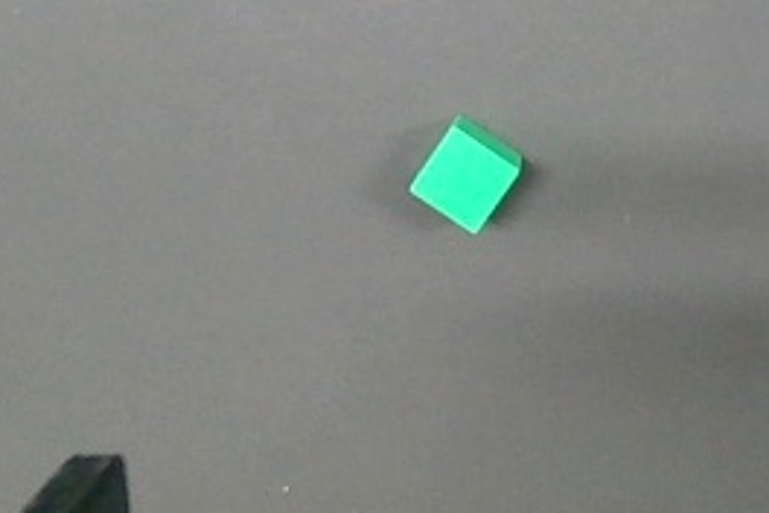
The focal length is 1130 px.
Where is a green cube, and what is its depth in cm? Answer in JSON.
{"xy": [470, 170], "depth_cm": 50.5}
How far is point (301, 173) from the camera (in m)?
0.52
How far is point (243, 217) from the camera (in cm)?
52.5
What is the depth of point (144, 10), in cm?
51.3
